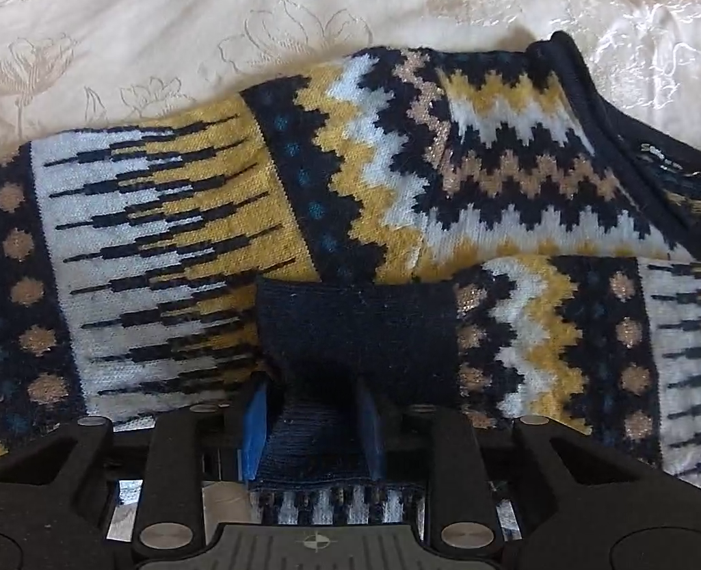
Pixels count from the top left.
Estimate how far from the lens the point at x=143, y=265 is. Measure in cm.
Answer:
15.4 centimeters
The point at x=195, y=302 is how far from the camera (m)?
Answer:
0.155 meters
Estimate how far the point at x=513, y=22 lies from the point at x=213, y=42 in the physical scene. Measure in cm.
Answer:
14.8 centimeters
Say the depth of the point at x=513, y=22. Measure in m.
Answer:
0.225 meters
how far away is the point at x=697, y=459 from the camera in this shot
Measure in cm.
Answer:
15.5 centimeters
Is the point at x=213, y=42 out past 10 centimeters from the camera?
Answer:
yes
